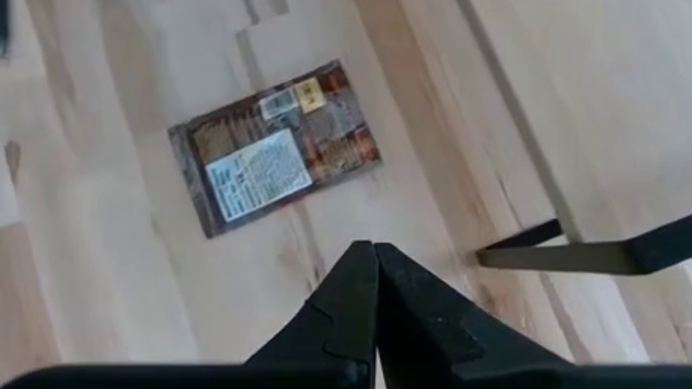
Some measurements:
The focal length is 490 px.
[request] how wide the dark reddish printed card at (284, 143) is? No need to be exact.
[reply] 0.08 m.
